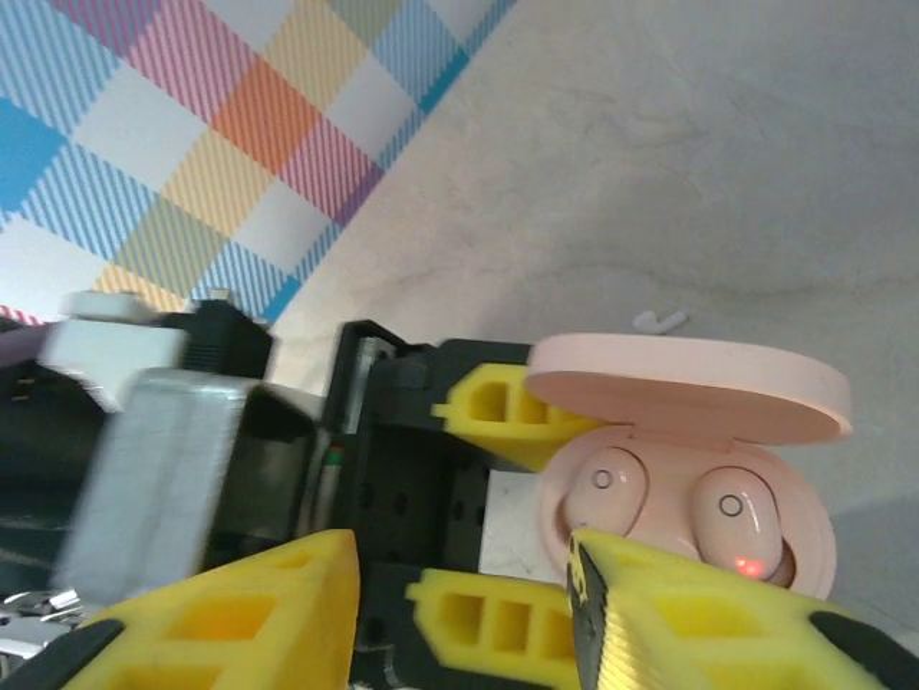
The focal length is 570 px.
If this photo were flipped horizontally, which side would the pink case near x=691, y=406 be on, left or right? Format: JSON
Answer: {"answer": "left"}
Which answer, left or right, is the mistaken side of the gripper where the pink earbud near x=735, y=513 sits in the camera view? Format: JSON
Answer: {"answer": "left"}
